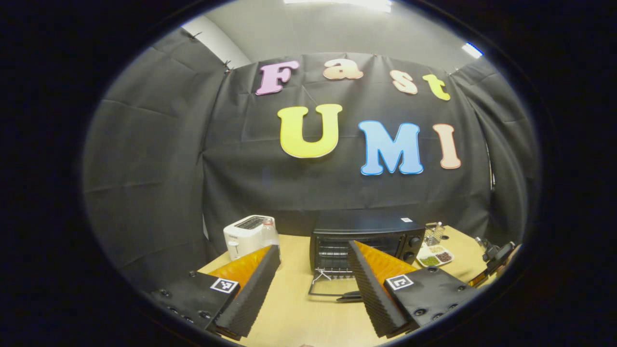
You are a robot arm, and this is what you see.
> From where this photo was taken, how far away is the surface at (199, 183), in inches? No need to be exact. Format: JSON
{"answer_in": 30}
> what is distance of the surface at (293, 90) to the camera
I need it in inches. No need to be exact. Format: JSON
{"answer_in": 32}
> depth from camera for the surface at (326, 136)
I need it in inches. No need to be exact. Format: JSON
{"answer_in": 30}
> Camera distance of the surface at (338, 173), in inches? No need to be exact. Format: JSON
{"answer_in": 30}
> What depth would a depth sensor at the camera report for the surface at (217, 104), in inches? No need to be exact. Format: JSON
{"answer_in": 34}
